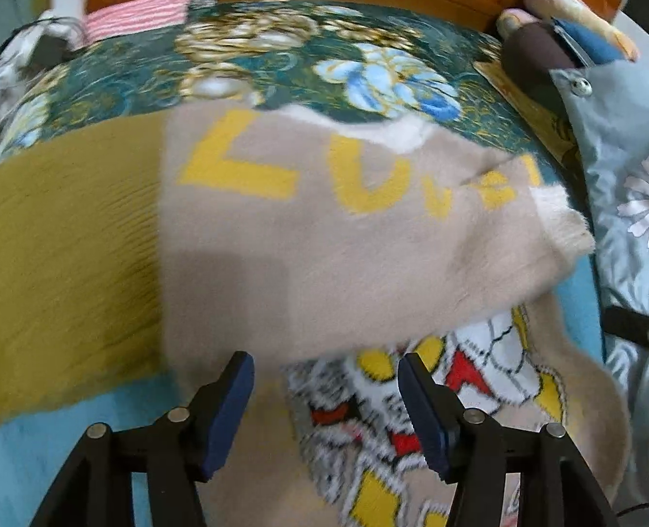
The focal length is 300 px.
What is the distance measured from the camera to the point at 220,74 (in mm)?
285

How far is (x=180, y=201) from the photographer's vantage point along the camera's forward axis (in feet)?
0.386

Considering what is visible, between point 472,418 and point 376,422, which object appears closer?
point 472,418

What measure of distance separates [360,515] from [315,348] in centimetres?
9.8

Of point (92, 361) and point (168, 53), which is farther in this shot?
point (168, 53)

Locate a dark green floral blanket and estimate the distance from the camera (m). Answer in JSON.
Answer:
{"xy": [269, 59], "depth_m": 0.310}

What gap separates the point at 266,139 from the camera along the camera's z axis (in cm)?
13.1

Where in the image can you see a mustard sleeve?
[47, 287]

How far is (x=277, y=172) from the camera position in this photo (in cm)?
13.2

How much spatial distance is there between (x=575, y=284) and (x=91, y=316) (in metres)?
0.426

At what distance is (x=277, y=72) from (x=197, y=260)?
0.291 metres

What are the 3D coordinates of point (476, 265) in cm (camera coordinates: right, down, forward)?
(10.1, 0.0, 17.9)

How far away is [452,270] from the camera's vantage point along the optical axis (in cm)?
17.5

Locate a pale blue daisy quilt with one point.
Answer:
(646, 190)

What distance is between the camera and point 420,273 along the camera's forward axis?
0.549 feet

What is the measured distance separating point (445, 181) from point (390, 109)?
123 millimetres

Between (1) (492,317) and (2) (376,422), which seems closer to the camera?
(2) (376,422)

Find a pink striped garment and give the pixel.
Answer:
(139,16)

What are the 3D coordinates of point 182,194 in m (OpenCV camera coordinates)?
(-0.062, -0.031, 0.118)

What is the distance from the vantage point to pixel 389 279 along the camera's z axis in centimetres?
15.8

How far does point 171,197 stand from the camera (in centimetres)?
11.7

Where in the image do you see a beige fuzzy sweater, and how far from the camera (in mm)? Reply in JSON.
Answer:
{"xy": [298, 271], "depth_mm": 136}
